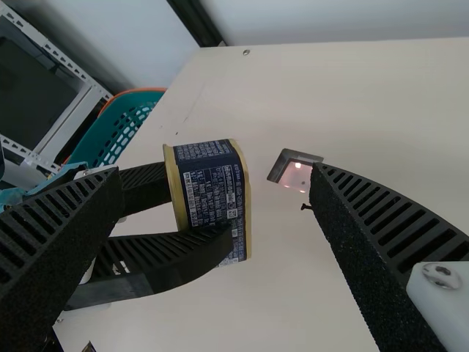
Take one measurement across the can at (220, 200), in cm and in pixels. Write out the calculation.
Actual span ≈ 4.8 cm
Edges: (173, 207), (250, 197)
Apparent span = √((250 - 173)² + (207 - 197)²) = 78 px
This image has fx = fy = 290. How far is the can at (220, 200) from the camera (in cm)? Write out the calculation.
Distance from the camera = focal length · actual span / apparent span = 290 · 4.8 / 78 = 17.8 cm
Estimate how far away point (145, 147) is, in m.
0.572
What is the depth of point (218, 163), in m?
0.174
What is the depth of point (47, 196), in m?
0.093
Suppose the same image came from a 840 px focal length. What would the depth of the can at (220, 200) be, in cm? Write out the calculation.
Distance from the camera = focal length · actual span / apparent span = 840 · 4.8 / 78 = 51.7 cm
